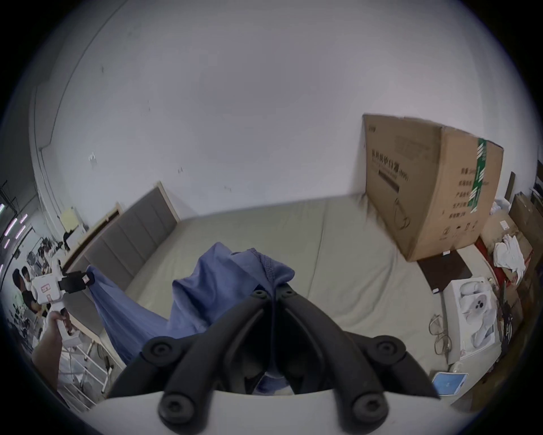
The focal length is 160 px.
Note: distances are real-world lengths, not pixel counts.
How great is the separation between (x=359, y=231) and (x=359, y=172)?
0.430m

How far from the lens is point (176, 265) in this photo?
2.537 feet

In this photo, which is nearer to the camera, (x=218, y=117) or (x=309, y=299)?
(x=309, y=299)

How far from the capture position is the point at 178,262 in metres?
0.794

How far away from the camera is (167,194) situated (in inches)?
46.39

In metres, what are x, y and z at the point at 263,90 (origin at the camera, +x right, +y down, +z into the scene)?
(-0.043, -0.696, 0.698)

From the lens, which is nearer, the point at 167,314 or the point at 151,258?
the point at 167,314

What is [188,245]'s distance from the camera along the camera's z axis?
3.000 feet

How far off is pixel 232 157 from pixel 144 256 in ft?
3.014

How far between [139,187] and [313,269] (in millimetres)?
1600

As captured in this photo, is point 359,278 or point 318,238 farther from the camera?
point 318,238

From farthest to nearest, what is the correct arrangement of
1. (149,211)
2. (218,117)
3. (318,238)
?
(149,211)
(218,117)
(318,238)

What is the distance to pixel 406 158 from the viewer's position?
0.421 m

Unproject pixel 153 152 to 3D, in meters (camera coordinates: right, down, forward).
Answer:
(-0.924, -0.509, 0.972)

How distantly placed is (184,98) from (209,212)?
0.860 m

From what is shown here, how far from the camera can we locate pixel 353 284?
0.481 m

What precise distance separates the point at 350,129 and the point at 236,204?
0.899m

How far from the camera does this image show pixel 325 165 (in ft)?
2.975

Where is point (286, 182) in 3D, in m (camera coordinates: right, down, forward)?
(0.098, -0.226, 1.004)

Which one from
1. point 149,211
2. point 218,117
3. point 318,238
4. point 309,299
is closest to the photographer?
point 309,299

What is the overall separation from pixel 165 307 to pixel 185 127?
104.8 centimetres

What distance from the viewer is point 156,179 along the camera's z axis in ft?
3.638

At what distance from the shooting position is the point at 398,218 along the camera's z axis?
545 millimetres
